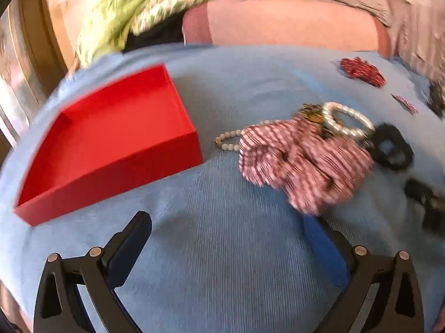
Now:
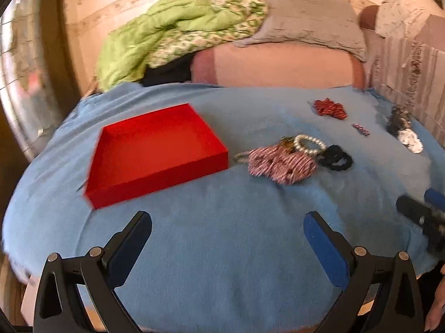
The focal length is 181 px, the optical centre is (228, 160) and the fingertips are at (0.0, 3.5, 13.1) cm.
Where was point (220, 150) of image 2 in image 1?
[187, 129]
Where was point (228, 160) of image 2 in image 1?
[201, 147]
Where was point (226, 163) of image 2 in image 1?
[198, 151]
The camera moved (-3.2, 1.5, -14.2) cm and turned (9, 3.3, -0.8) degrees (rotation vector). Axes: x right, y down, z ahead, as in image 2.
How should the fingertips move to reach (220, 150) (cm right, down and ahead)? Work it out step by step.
Same point in image 1: (187, 129)
Lens distortion: small
Corrected for the turn = (187, 129) rotated by (-9, -3.3, 0.8) degrees = (177, 157)
Parallax in x = 177 - 220 = -43 px
Pixels from centre = 177 - 228 = -51 px
Depth = (focal length * move right - pixels from centre * move ahead) / parallax = (181 * (-3.2) - (-51) * (-14.2)) / (-43) = (-579.2 - 724.2) / (-43) = -1303.4 / (-43) = 30.3 cm
Right of the camera = (x - centre x) * depth / focal length = (220 - 228) * 30.3 / 181 = -1.3 cm
Down from the camera = (y - centre y) * depth / focal length = (150 - 160) * 30.3 / 181 = -1.7 cm
Offset = (right, down, depth) - fingertips = (-1.3, -1.7, 30.3) - (0.0, 3.5, 13.1) = (-1.3, -5.2, 17.2) cm
Between the fingers? no
